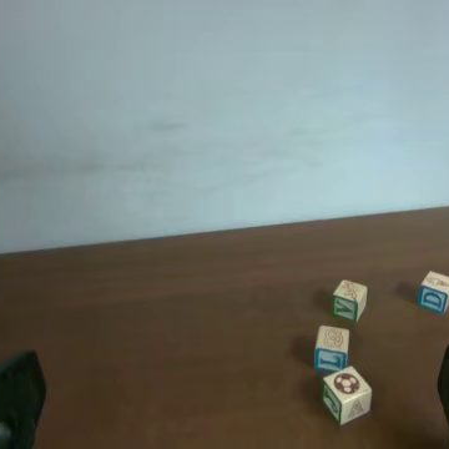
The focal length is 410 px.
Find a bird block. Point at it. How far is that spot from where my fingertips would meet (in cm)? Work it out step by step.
Where the fingertips would meet: at (240, 368), depth ≈ 9.5 cm
Bird block: at (347, 388), depth ≈ 34.1 cm
Forward = object depth − fingertip depth = 34.1 − 9.5 = 24.6 cm
Right of the fingertips ≈ 8.8 cm
Down from the fingertips ≈ 10.4 cm
Straight-line distance = √(forward² + right² + down²) = √(24.6² + 8.8² + 10.4²) = 28.1 cm
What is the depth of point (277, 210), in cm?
64.6
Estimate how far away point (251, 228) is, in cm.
64.6
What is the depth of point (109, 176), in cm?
59.2
